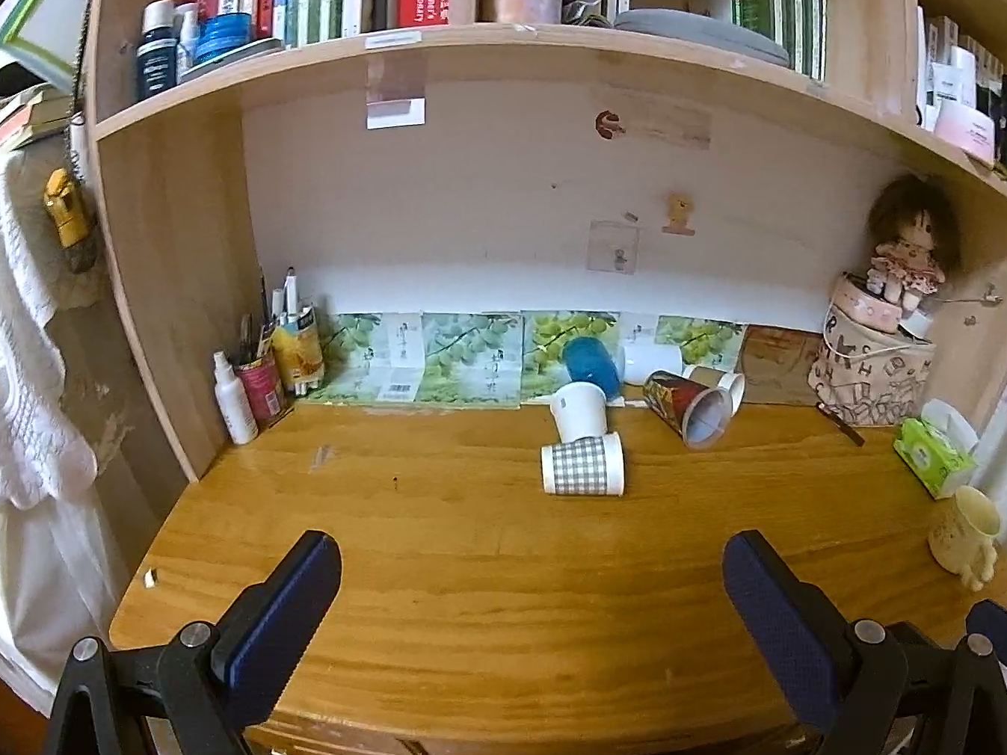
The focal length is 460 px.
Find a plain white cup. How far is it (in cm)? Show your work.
Location: (581, 410)
Edge pixels: (553, 415), (606, 405)
Apparent span = √((606 − 553)² + (415 − 405)²) = 54 px
True span ≈ 6.3 cm
Distance from the camera = focal length × true span / apparent span = 460 × 6.3 / 54 = 53.7 cm
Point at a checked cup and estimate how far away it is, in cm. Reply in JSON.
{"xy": [583, 468], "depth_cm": 45.8}
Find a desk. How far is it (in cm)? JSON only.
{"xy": [527, 606], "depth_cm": 35.5}
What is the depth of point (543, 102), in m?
0.530
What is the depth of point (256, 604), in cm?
7.3
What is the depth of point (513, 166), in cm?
57.6
